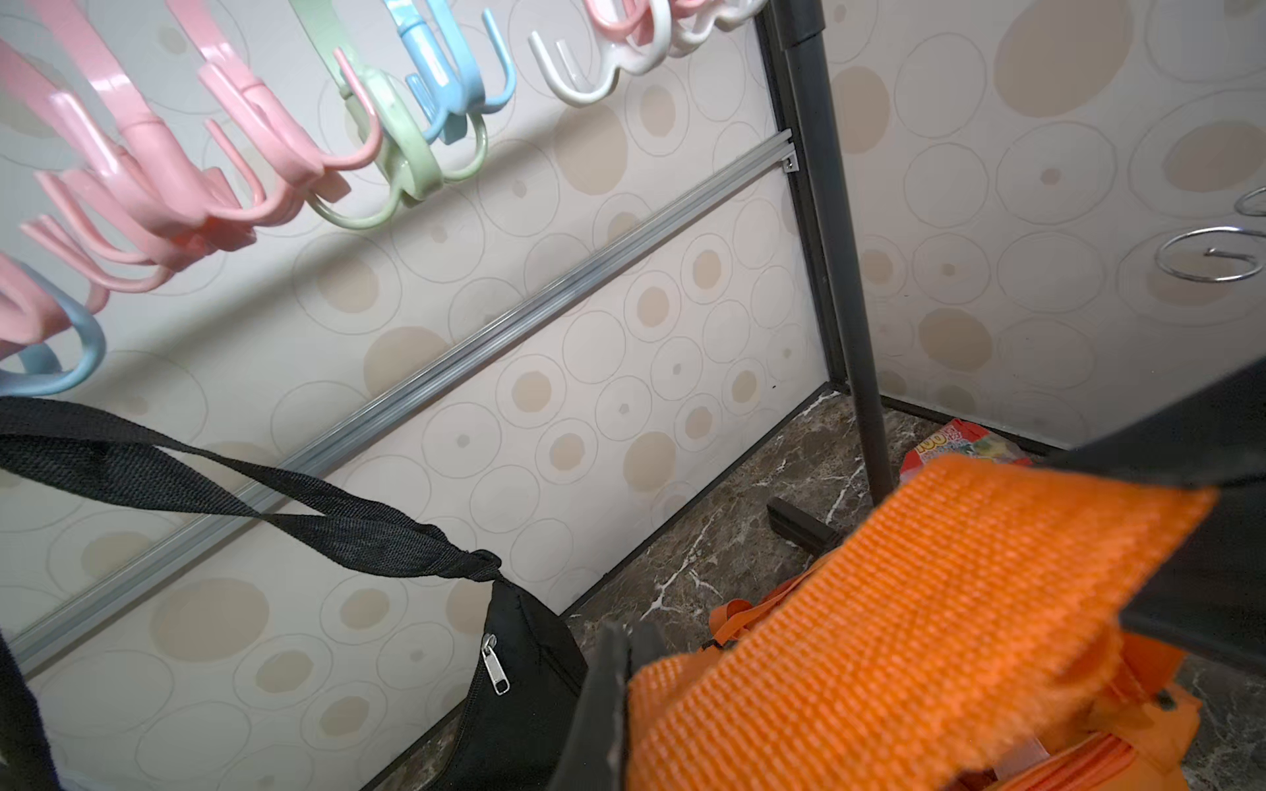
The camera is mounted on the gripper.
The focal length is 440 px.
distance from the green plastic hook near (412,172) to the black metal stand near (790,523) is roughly 618 mm
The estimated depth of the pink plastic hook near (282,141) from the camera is 146 mm.
